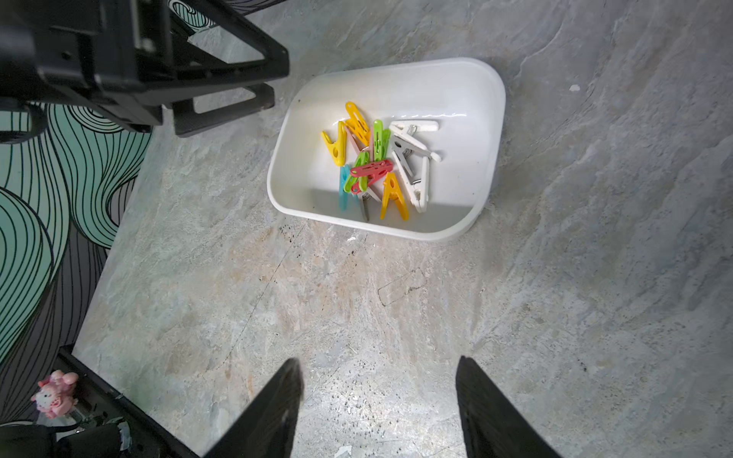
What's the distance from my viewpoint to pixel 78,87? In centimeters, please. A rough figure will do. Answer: approximately 13 cm
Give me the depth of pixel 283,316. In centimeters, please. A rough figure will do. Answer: approximately 32 cm
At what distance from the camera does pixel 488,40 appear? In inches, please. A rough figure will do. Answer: approximately 12 in
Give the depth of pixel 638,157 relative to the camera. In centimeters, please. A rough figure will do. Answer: approximately 22 cm
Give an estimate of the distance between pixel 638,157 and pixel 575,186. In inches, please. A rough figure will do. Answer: approximately 2 in
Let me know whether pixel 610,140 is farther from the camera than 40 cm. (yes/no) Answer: no
